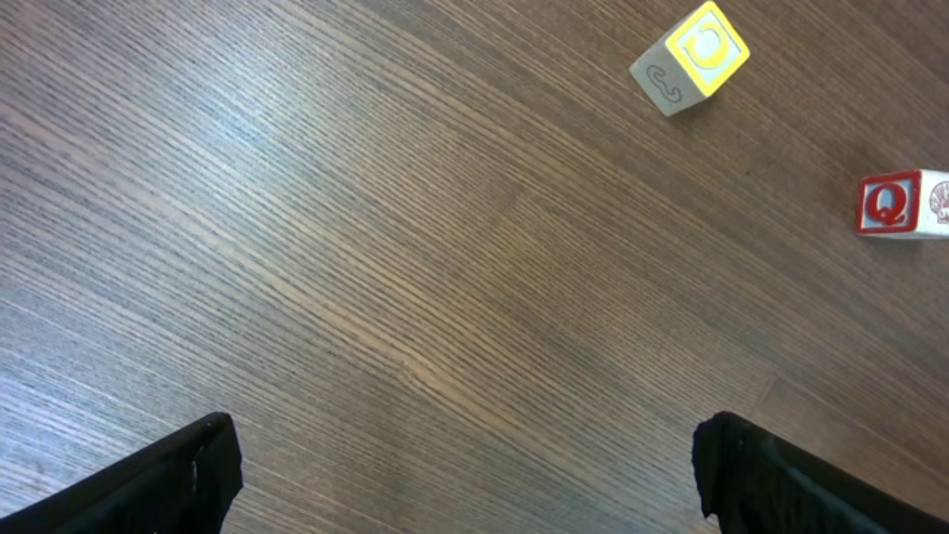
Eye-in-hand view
Q: Which of the red-faced cube at pixel (905, 198) or the letter-A cube at pixel (700, 52) would a wiper moving downward from the image's top border reach sooner? Return JSON.
A: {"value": "the letter-A cube"}
Q: Counting pixel columns from the left edge, does the letter-A cube at pixel (700, 52) sit in a lower-numbered column than the red-faced cube at pixel (905, 198)? Return JSON.
A: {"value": "yes"}
Q: Going by the picture, should the letter-A cube at pixel (700, 52) be shifted right or left to make it more off-centre? Return JSON.
A: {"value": "right"}
Q: Suppose a grasp at the current spot misses the red-faced cube at pixel (905, 198). Seen from the camera, which side of the red-faced cube at pixel (905, 198) did the empty grasp land on, left or right? Return JSON.
A: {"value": "left"}
